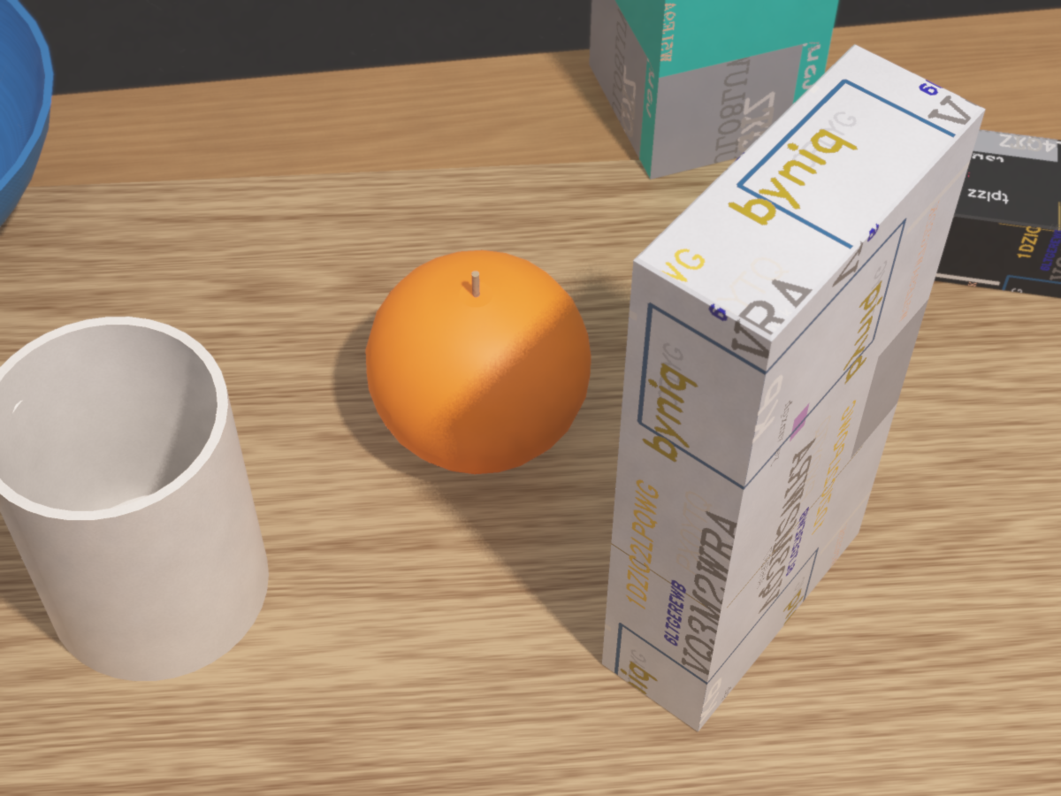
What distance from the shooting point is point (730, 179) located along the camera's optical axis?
1.295 feet

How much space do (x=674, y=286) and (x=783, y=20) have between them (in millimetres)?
280

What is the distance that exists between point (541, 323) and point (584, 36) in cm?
151.1

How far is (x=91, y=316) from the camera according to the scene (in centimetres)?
62.5

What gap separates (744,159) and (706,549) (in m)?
0.108

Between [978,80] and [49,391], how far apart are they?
41.5 cm

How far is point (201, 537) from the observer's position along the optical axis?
48.8 centimetres

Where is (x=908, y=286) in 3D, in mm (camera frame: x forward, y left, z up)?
(442, -101, 30)

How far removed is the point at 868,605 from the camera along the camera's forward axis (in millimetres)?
551

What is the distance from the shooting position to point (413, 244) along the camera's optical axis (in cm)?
64.8

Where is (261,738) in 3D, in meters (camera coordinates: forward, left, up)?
(0.522, 0.085, -0.107)

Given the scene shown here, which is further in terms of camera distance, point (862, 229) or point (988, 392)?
point (988, 392)

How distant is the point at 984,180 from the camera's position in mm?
617

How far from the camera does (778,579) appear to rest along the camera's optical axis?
1.646 ft

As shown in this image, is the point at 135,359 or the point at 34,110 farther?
the point at 34,110

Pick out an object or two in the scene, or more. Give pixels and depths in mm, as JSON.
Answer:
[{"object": "box", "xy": [773, 372], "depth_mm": 380}]

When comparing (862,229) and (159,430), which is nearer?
(862,229)

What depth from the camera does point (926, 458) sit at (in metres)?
0.587
